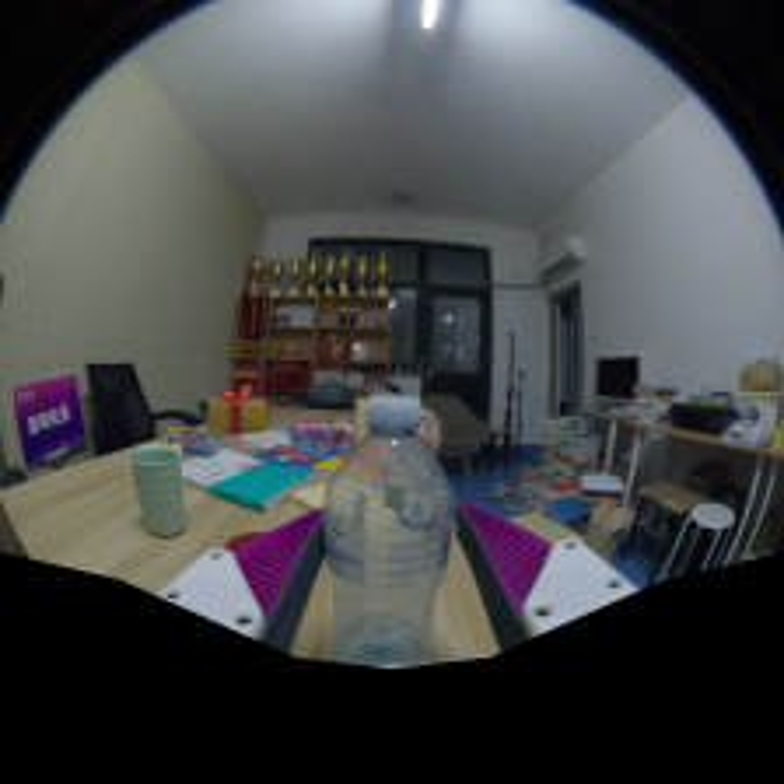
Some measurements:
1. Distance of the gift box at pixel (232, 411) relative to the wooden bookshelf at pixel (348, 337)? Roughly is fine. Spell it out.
Two thousand five hundred twenty-three millimetres.
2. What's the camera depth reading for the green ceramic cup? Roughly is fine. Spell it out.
Two hundred seventy-three millimetres.
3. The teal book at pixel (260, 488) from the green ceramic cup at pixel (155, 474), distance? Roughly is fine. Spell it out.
Two hundred twenty-six millimetres.
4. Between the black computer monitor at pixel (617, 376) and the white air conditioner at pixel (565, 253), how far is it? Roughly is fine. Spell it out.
One thousand five hundred millimetres.
